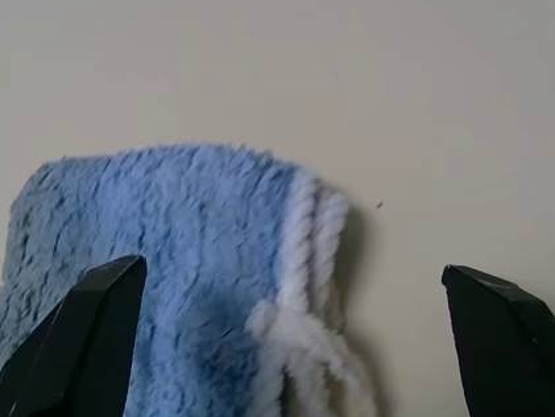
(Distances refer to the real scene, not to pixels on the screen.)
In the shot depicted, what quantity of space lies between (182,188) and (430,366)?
3.41 inches

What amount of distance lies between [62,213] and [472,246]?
0.133 m

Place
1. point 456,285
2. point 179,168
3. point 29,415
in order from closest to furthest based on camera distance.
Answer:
1. point 29,415
2. point 456,285
3. point 179,168

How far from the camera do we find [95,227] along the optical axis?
16.7 centimetres

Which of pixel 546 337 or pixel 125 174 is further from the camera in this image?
pixel 125 174

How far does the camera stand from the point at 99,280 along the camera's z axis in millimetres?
97

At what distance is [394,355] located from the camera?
14.3cm

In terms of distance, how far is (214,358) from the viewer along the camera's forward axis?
0.447ft

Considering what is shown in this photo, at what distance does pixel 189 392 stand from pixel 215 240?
0.139 feet

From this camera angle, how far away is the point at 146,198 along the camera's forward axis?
160 millimetres

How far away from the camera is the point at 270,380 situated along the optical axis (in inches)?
5.18

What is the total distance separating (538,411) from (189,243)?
3.90 inches

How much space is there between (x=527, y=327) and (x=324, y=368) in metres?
0.059

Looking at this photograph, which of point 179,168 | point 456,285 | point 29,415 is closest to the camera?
point 29,415

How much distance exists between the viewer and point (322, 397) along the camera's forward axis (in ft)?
0.435

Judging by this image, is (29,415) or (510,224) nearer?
(29,415)

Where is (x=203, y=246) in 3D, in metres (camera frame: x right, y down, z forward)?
(-0.021, 0.011, 0.149)

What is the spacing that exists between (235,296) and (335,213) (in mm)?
36

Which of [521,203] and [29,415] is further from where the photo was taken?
[521,203]

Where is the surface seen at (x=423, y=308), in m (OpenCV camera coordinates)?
(0.041, 0.028, 0.148)

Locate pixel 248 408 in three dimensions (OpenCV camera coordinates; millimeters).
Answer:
(-7, 51, 130)

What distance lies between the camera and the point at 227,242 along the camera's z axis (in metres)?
0.147

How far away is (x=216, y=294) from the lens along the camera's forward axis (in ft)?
0.469
